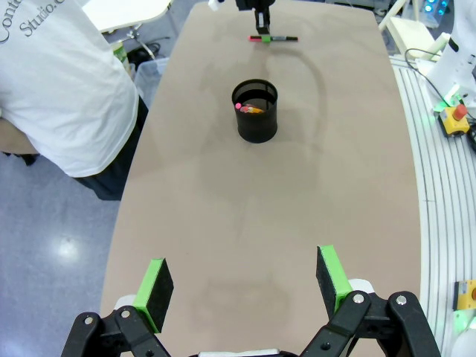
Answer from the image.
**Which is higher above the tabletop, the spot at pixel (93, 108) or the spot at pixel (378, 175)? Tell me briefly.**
The one that's higher is the spot at pixel (93, 108).

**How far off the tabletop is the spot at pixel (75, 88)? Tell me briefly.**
Relative to the tabletop, the height of the spot at pixel (75, 88) is 127 mm.

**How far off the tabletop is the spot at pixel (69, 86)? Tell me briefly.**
The spot at pixel (69, 86) is 141 mm above the tabletop.

